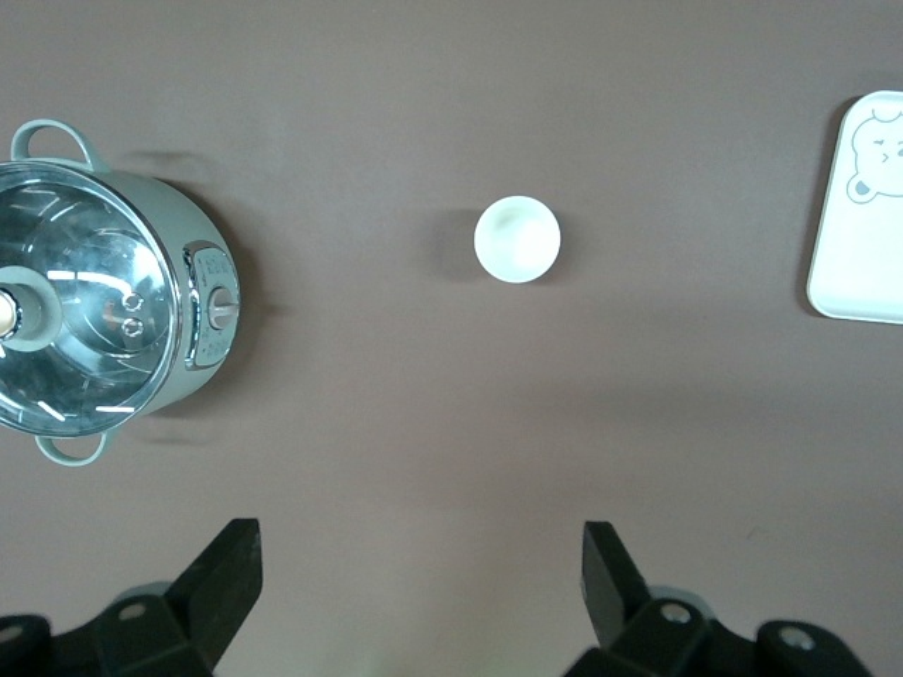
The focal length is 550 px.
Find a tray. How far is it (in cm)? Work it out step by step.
Position in the image: (861, 212)
Edge pixels: (854, 103), (854, 319)
Size in pixels = 319 − 103 = 216 px
Real size ≈ 21.3 cm
Distance from the camera = focal length × real size / size in pixels = 550 × 21.3 / 216 = 54.2 cm
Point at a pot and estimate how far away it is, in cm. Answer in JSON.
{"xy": [113, 295], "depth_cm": 54.9}
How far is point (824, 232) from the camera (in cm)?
55.2
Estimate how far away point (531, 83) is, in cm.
54.8
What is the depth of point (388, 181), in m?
0.57
